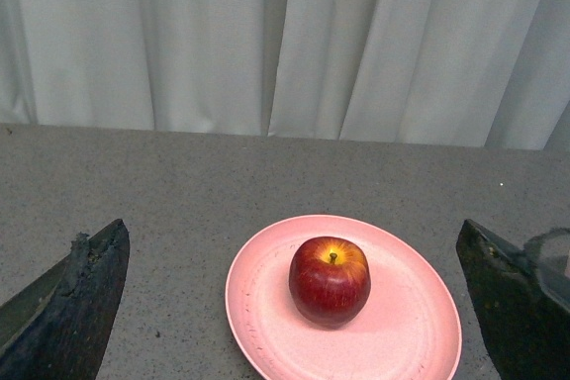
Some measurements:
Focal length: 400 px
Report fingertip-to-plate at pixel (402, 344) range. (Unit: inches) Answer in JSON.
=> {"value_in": 13.4}
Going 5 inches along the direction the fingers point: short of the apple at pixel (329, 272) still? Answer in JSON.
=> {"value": true}
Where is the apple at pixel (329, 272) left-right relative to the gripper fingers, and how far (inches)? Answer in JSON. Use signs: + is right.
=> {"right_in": 2.3}
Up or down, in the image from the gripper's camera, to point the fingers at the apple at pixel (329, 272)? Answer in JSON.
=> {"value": "down"}
